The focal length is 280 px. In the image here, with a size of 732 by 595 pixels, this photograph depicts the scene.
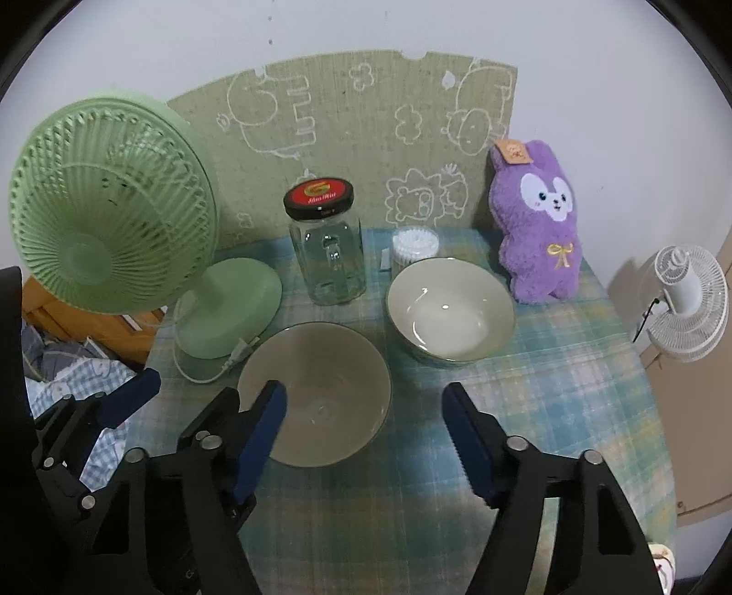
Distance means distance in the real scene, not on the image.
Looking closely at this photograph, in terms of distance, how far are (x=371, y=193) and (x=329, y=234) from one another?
153mm

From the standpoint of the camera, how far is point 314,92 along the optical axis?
25.6 centimetres

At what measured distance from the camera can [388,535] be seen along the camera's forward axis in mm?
187

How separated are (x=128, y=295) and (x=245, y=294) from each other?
178 millimetres

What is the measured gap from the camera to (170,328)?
345 millimetres

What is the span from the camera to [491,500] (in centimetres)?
6.1

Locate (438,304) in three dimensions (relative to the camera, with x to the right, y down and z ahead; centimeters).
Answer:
(8.0, -1.1, 29.7)

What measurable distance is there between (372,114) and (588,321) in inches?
15.62

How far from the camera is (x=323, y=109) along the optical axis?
10.85 inches

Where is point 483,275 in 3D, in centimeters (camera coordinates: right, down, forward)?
(12.5, -4.0, 27.4)

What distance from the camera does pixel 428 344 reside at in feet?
0.931

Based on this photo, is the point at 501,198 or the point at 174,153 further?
the point at 501,198

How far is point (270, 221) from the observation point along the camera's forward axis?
1.316ft

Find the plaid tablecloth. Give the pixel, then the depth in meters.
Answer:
(571, 389), 0.249 meters

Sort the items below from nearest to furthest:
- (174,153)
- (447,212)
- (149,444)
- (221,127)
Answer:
1. (174,153)
2. (149,444)
3. (221,127)
4. (447,212)

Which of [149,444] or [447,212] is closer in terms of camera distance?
[149,444]

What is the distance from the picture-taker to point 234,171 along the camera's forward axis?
328 mm

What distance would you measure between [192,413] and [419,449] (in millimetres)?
250
